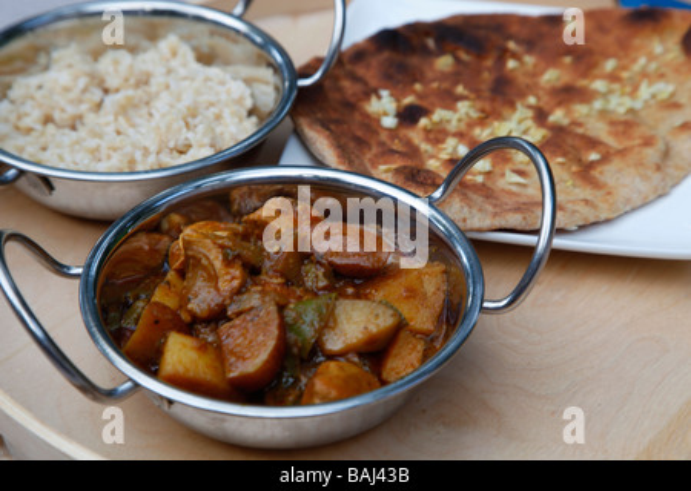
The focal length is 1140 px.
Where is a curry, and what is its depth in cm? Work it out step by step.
Pixel: (269, 309)
Edge pixels: (100, 290), (447, 330)
Size in the image = sqrt((447 - 100)^2 + (330 - 290)^2) = 349 px
Actual size: about 12.9 cm
Distance = focal length * actual size / size in the image = 1140 * 12.9 / 349 = 42.1 cm
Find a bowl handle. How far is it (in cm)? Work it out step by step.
Pixel: (545, 210)
Edge pixels: (496, 138), (528, 292)
Size in the image = sqrt((528 - 496)^2 + (292 - 138)^2) = 157 px
Actual size: about 5.8 cm
Distance = focal length * actual size / size in the image = 1140 * 5.8 / 157 = 42.1 cm
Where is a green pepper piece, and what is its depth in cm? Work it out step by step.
Pixel: (307, 321)
Edge pixels: (294, 347), (327, 293)
Size in the image = sqrt((327 - 294)^2 + (347 - 293)^2) = 63 px
Actual size: about 2.3 cm
Distance = focal length * actual size / size in the image = 1140 * 2.3 / 63 = 41.6 cm
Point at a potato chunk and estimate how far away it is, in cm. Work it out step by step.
Pixel: (254, 347)
Edge pixels: (241, 388), (266, 303)
Size in the image = sqrt((266 - 241)^2 + (388 - 303)^2) = 89 px
Actual size: about 3.1 cm
Distance = focal length * actual size / size in the image = 1140 * 3.1 / 89 = 39.7 cm
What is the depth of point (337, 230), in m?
0.449
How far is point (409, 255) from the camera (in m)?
0.453
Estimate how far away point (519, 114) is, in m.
0.574
